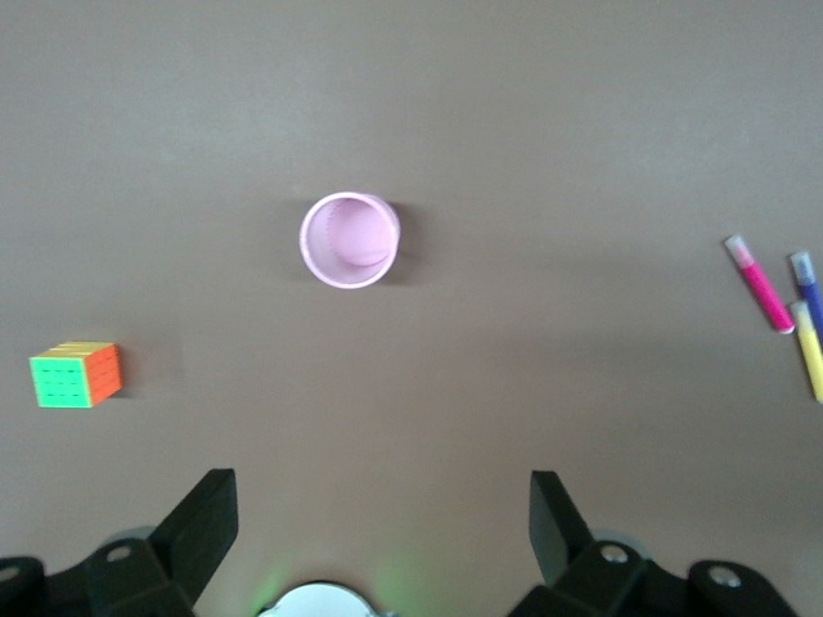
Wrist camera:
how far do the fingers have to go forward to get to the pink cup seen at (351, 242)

399 mm

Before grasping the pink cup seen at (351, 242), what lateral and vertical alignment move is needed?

Left by 60 mm; up by 107 mm

